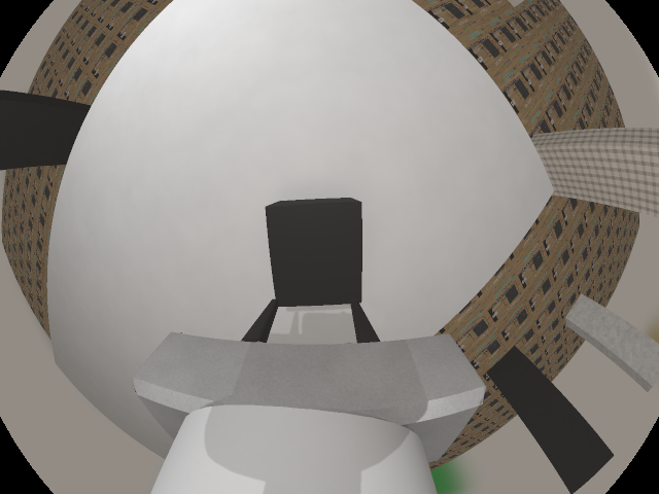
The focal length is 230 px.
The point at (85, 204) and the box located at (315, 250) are 17.5 inches apart.
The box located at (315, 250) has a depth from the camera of 8.3 inches.
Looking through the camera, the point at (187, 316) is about 12.2 inches away.
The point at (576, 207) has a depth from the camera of 50.1 inches.
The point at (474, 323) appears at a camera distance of 58.5 inches.
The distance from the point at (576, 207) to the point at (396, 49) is 99.0 inches.
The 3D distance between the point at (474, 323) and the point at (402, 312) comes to 64.2 inches.
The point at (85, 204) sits 9.8 inches from the camera.
